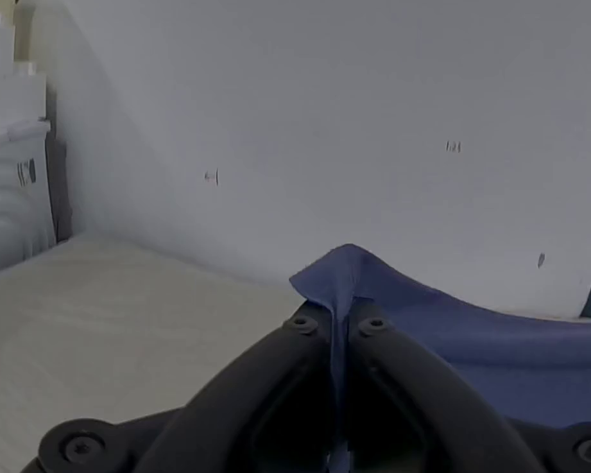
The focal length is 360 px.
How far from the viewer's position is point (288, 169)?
95.7 cm

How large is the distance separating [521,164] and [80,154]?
1.39 metres

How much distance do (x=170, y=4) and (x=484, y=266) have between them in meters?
1.16

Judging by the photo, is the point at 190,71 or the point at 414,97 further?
the point at 190,71

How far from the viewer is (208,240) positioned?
3.668 ft

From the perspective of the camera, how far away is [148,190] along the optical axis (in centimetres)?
111.0

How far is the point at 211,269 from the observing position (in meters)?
1.16

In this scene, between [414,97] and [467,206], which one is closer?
[414,97]

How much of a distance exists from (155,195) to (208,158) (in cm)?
24.3

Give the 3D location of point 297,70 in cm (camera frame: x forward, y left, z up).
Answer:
(84.1, 0.1, 41.0)

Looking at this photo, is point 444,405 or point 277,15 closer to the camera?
point 444,405

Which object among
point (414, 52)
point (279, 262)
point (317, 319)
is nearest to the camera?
point (317, 319)

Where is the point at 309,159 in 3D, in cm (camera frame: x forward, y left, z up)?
(93.1, -3.6, 19.9)

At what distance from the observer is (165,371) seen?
70.1 cm

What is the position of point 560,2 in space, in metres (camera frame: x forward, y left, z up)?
(0.592, -0.653, 0.541)

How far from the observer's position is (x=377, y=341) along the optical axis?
9.0cm

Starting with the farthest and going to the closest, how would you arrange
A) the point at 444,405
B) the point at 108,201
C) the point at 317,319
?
the point at 108,201 → the point at 317,319 → the point at 444,405

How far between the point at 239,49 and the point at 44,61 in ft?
2.70

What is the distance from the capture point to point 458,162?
838 millimetres

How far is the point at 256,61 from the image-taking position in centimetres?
85.7

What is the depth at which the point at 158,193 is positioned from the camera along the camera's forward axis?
1.10 metres

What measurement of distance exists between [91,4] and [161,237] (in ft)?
2.65

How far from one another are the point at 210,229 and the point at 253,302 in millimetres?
280
